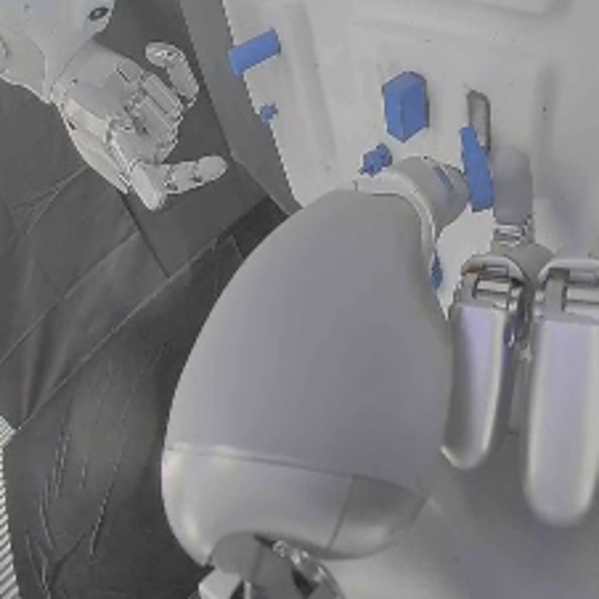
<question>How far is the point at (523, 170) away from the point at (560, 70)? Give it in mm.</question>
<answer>approximately 33mm</answer>
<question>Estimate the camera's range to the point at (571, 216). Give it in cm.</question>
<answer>approximately 11.3cm</answer>
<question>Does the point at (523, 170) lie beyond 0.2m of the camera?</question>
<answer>nope</answer>
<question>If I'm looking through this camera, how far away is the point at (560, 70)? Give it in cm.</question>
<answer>approximately 8.7cm</answer>
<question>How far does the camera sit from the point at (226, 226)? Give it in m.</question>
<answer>approximately 1.359m</answer>
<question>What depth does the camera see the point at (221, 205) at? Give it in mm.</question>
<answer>approximately 1321mm</answer>
